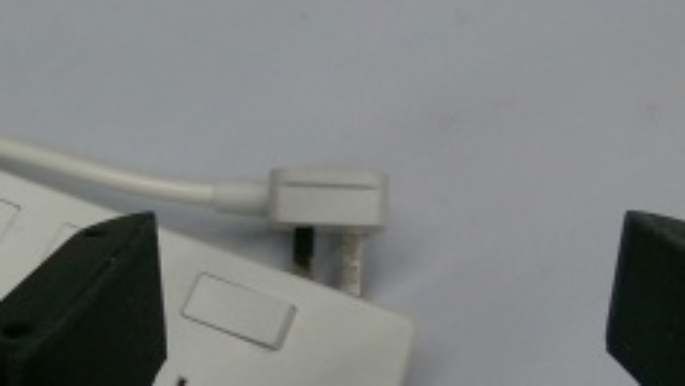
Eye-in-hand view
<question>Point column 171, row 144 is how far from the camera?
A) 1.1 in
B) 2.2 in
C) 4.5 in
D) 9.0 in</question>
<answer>D</answer>
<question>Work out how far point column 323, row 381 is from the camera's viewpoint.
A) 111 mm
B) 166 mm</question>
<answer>B</answer>
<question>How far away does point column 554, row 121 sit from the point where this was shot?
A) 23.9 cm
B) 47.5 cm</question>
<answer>A</answer>
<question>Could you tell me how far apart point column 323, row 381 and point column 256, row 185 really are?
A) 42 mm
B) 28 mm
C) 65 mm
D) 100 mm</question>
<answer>C</answer>
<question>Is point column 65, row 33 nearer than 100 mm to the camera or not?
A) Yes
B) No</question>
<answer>B</answer>
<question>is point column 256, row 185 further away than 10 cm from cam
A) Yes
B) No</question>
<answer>A</answer>
